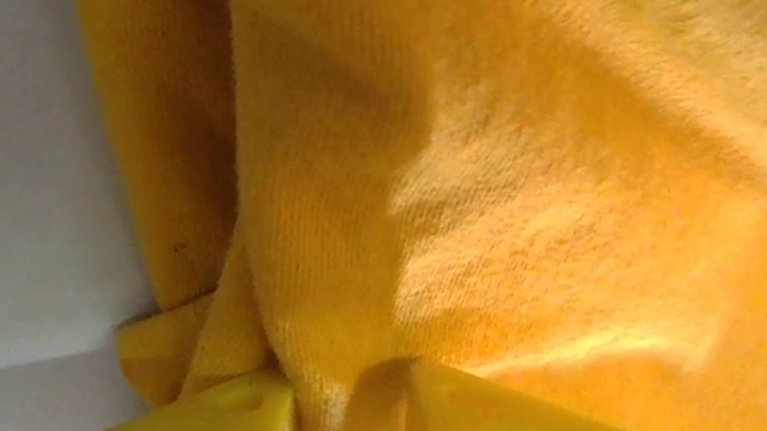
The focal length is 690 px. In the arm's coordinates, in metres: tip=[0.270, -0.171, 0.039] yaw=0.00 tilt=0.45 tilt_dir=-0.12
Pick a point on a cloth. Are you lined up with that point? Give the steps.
Cloth: pixel (492, 32)
Where the gripper would land: (355, 399)
Error right in the picture ≈ 0.020 m
Error up in the picture ≈ 0.048 m
Picture right, in the arm's axes = (cos(yaw), sin(yaw)) = (cos(0.00), sin(0.00)) = (1.000, 0.000)
Picture up, in the arm's axes = (-sin(yaw), cos(yaw)) = (0.000, 1.000)
Move = error right × picture right + error up × picture up = 0.020 × (1.000, 0.000) + 0.048 × (0.000, 1.000) = (0.020, 0.048) m
Target = tip + move = (0.270, -0.171) + (0.020, 0.048) = (0.290, -0.123) m
Length of the move = √(0.020² + 0.048²) = 0.052 m
Lined up (within 0.02 m)? 0.052 ≥ 0.02, so no
